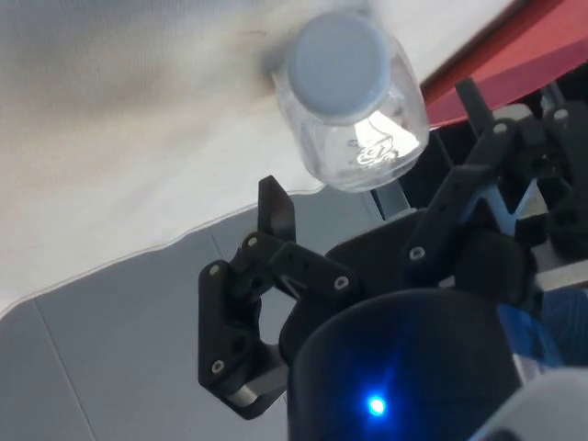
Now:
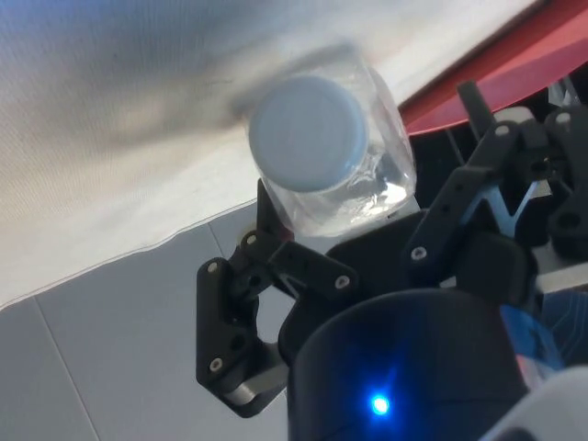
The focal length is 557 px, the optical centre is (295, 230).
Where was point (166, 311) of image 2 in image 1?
[171, 322]
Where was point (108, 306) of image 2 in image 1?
[114, 317]
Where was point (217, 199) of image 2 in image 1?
[230, 193]
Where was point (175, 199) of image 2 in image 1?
[194, 184]
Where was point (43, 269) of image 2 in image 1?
[62, 258]
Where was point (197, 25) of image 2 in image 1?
out of view
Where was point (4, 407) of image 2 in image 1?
[8, 418]
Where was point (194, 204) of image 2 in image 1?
[208, 195]
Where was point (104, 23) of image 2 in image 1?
out of view
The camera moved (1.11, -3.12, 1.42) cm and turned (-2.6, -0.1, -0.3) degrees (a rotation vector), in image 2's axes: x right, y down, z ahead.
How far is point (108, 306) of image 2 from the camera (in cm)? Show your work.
In image 1: (114, 317)
Lens distortion: small
With the camera's turn undone = (114, 317) rotated by (2.6, 0.1, 0.3) degrees = (116, 290)
Shift in y = 290 − 306 = -16 px
Pixels from centre = 290 − 230 = 60 px
Depth = (focal length × move down − pixels from centre × move ahead) ÷ shift = (557 × (-3.12) − 60 × 1.42) ÷ (-16) = (-1737.84 − 85.2) ÷ (-16) = -1823.04 ÷ (-16) = 113.9 cm
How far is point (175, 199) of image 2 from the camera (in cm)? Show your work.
In image 1: (194, 184)
Lens distortion: small
With the camera's turn undone = (194, 184) rotated by (2.6, 0.1, 0.3) degrees = (195, 158)
Shift in y = 158 − 199 = -41 px
Pixels from centre = 158 − 230 = -72 px
Depth = (focal length × move down − pixels from centre × move ahead) ÷ shift = (557 × (-3.12) − (-72) × 1.42) ÷ (-41) = (-1737.84 − (-102.24)) ÷ (-41) = -1635.6 ÷ (-41) = 39.9 cm
